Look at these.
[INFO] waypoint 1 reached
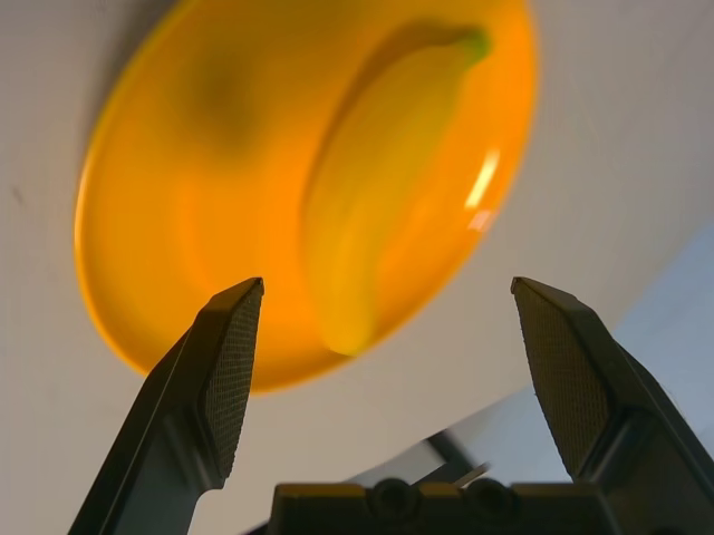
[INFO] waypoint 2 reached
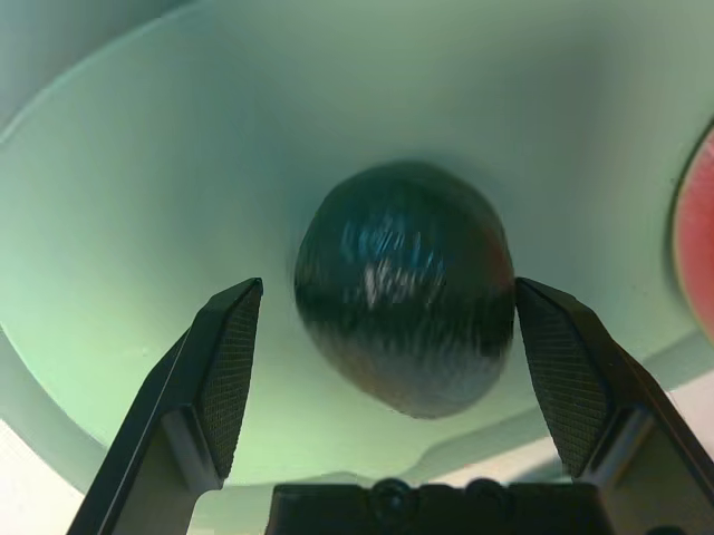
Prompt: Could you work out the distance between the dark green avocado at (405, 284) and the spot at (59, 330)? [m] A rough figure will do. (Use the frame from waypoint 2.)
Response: 0.10

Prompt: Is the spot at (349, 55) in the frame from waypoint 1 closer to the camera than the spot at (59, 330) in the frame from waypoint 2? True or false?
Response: False

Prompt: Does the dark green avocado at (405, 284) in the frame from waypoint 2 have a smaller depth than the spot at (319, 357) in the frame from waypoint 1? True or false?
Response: True

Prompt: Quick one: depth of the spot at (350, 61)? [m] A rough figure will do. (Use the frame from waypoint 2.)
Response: 0.11

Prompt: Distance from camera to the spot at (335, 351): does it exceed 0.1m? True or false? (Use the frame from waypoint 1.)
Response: True

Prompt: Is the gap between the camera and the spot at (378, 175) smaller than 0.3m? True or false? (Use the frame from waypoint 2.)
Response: True

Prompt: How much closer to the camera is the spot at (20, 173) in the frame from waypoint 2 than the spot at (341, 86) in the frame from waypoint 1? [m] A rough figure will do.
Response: 0.05

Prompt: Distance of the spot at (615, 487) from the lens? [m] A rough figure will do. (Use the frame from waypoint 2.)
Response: 0.08

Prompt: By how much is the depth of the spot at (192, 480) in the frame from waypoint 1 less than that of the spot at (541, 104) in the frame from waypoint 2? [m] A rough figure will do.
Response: 0.03

